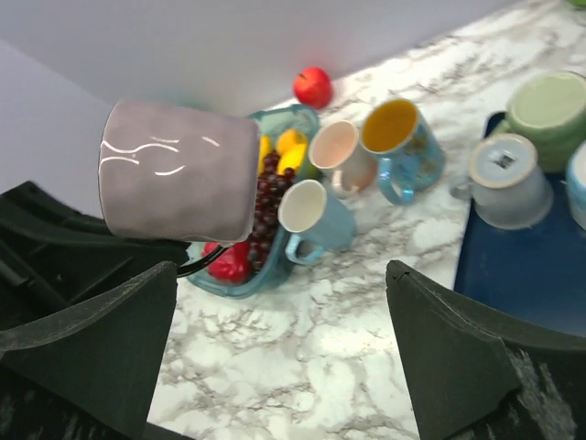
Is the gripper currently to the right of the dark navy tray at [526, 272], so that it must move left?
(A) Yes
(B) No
B
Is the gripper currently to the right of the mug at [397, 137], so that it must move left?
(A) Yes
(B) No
B
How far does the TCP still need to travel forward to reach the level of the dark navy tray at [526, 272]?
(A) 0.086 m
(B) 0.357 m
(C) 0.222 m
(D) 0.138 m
D
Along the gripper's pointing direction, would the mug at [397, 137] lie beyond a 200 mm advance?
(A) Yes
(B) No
A
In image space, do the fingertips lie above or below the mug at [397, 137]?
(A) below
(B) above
A
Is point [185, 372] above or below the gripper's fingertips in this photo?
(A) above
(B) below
B
